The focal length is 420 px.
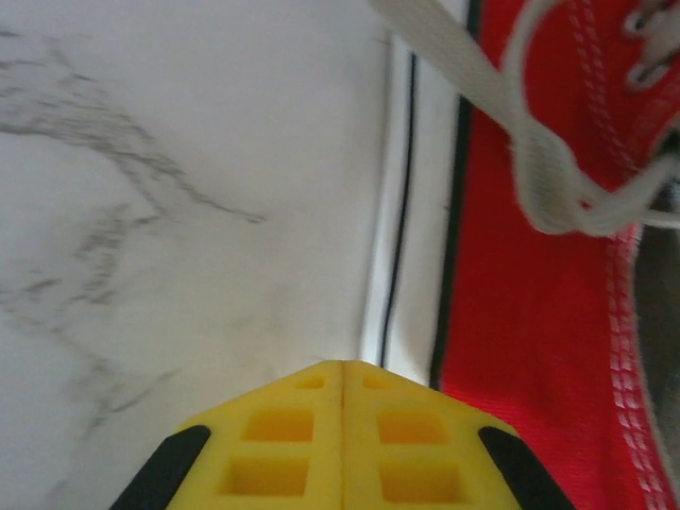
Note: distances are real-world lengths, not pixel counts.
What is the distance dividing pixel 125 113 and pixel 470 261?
0.076 m

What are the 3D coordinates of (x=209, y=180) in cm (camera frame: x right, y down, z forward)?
(-2.6, -1.5, 8.4)

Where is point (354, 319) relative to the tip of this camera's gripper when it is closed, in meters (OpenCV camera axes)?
(0.003, -0.012, 0.016)

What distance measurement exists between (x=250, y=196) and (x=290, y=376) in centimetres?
3.9

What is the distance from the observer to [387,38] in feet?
0.346

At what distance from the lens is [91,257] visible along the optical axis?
0.241 feet

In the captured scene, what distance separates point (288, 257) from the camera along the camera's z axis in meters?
0.097

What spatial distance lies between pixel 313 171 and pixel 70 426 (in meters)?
0.070

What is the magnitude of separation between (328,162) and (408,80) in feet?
0.106

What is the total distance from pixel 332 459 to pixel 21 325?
2.19 inches

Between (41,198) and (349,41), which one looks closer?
(41,198)

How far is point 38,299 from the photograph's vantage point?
0.070m

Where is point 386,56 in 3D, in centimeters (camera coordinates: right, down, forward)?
(1.2, -5.0, 10.6)

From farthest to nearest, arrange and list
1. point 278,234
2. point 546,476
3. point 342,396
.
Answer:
1. point 278,234
2. point 342,396
3. point 546,476

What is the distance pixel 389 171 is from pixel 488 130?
0.096 feet

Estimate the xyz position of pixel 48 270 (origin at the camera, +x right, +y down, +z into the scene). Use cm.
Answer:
(-4.9, 0.3, 7.0)

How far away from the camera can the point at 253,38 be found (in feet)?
0.280

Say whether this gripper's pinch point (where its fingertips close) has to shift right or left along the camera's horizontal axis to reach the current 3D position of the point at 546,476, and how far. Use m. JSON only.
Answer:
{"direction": "right", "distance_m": 0.026}

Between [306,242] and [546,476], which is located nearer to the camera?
[546,476]

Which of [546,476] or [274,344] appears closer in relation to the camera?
[546,476]

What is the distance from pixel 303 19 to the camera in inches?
3.60

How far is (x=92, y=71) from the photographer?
0.230 feet

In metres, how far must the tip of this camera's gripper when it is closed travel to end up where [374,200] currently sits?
0.047

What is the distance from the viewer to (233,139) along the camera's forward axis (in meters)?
0.086

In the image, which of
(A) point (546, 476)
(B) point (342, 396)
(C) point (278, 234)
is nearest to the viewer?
(A) point (546, 476)

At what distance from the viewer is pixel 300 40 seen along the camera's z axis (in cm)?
9.2
